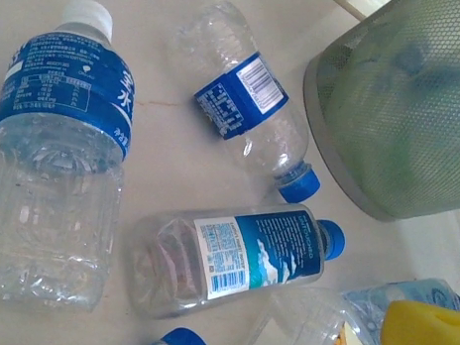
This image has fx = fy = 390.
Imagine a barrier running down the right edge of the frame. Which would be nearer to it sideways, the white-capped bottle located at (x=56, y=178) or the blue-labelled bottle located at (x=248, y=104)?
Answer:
The blue-labelled bottle.
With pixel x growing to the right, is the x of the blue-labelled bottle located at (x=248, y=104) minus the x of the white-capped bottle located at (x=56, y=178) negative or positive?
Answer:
Positive.
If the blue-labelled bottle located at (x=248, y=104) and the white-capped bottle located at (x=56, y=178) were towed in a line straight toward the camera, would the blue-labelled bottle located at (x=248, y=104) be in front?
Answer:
No.
